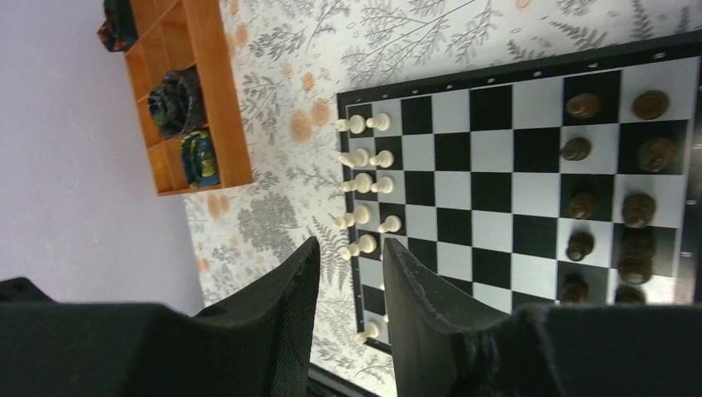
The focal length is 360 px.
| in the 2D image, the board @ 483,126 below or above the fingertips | above |
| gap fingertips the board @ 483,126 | 0.175 metres |
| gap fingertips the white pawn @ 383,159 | 0.193 metres |
